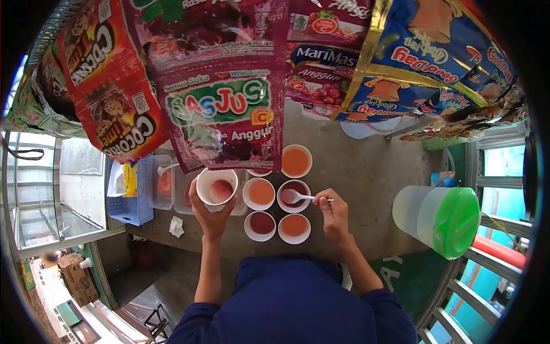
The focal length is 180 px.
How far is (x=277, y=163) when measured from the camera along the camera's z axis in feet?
0.404

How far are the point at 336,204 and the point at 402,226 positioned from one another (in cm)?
28.9

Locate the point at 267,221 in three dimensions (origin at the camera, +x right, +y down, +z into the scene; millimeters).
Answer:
(-2, 130, 502)

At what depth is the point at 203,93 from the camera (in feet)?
0.265

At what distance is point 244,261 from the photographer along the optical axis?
47.1 cm

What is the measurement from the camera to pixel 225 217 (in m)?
0.328

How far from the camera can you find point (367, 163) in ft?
1.464

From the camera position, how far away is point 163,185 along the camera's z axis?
51.5 centimetres

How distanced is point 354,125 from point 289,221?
40.0 centimetres

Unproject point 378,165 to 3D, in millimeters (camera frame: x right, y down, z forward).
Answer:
(322, -33, 444)

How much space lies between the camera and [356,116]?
7.20 inches

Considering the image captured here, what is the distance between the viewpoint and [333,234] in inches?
12.13

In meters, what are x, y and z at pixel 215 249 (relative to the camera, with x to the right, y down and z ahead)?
(-0.108, 0.149, 0.333)

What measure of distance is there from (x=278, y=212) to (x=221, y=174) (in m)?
0.153

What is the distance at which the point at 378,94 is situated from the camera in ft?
0.374
